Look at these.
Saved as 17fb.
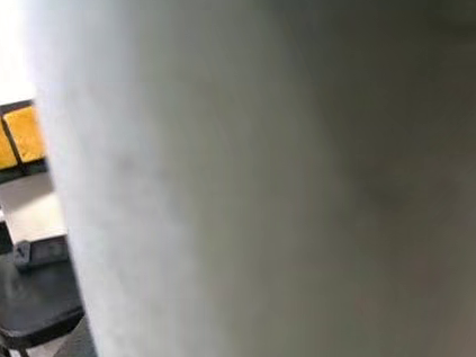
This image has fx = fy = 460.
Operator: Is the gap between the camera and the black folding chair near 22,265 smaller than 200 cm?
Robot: yes
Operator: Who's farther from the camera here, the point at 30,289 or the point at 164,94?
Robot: the point at 30,289
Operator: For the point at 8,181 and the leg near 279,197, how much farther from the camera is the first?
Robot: approx. 87.4 cm
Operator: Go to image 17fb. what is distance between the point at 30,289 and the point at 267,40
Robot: approx. 95.3 cm
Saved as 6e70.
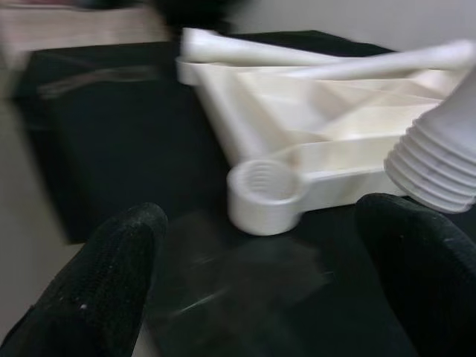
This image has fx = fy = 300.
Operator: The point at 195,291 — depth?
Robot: approx. 22.8 cm
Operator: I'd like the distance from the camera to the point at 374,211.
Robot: approx. 9.1 cm
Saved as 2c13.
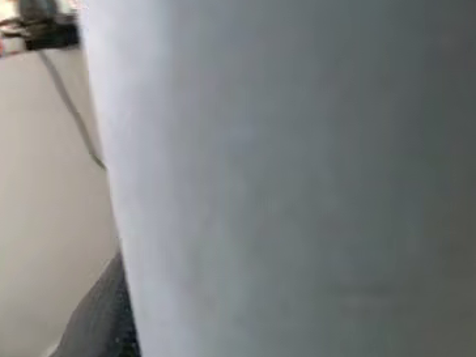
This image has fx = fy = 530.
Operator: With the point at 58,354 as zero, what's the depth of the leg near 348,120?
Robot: approx. -2.8 cm
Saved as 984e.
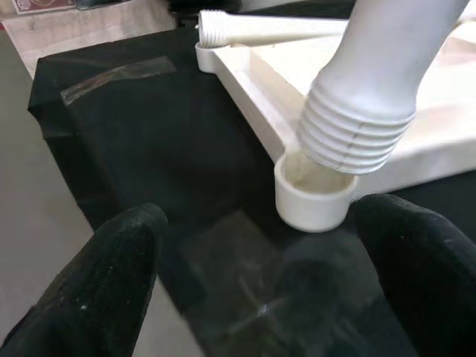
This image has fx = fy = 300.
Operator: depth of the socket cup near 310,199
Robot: approx. 18.4 cm
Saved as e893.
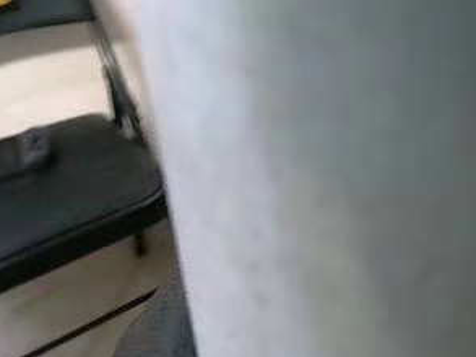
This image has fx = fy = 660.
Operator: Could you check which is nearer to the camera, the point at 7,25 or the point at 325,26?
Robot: the point at 325,26
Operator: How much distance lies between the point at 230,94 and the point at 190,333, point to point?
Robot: approx. 3.2 cm
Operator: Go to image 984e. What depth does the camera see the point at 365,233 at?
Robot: approx. 9.7 cm
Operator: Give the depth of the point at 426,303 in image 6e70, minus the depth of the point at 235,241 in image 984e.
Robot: -15.8 cm
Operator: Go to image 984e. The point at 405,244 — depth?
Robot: approx. 7.5 cm
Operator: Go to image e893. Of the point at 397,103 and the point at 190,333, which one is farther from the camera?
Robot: the point at 190,333
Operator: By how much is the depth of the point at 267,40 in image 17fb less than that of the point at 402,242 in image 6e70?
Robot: 3.4 cm
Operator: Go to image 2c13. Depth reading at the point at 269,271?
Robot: approx. 5.5 cm
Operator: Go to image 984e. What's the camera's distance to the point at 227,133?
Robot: approx. 31.4 cm
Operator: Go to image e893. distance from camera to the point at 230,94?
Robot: approx. 4.9 cm
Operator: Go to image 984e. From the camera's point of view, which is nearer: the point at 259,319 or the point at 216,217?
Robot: the point at 259,319
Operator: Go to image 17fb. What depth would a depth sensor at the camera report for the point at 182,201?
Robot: approx. 4.8 cm
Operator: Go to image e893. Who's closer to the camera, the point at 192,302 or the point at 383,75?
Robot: the point at 383,75
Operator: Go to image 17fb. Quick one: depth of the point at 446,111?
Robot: approx. 4.6 cm
